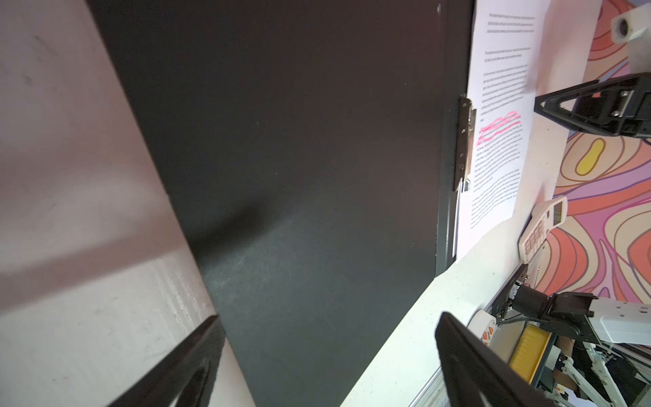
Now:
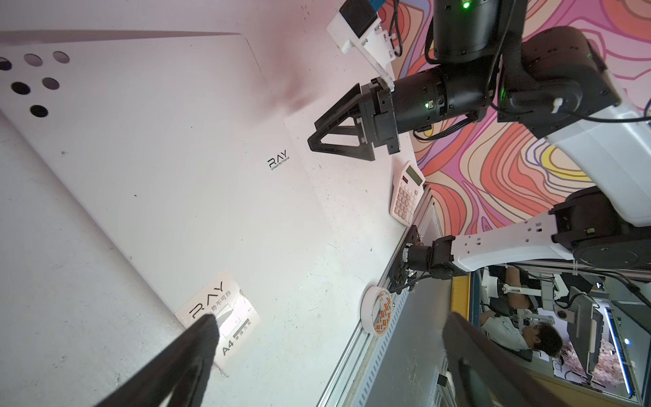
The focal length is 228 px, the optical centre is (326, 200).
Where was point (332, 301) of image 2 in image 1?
[457, 310]
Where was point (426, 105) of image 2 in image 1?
out of view
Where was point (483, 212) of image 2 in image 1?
[609, 281]
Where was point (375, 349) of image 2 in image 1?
hidden
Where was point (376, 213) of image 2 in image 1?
[511, 238]
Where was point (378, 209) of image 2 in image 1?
[513, 235]
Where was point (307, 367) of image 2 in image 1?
[423, 362]
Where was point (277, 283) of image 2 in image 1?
[440, 275]
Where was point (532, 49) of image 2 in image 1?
moved
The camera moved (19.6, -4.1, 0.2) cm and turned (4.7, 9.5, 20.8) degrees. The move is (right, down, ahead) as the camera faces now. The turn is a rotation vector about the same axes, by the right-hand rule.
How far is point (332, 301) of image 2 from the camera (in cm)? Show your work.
In image 1: (457, 310)
Lens distortion: small, but non-square pixels can throw off triangulation
Depth by eye: about 40.1 cm
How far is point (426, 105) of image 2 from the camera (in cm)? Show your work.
In image 1: out of view, so can't triangulate
Depth by eye: about 25.2 cm
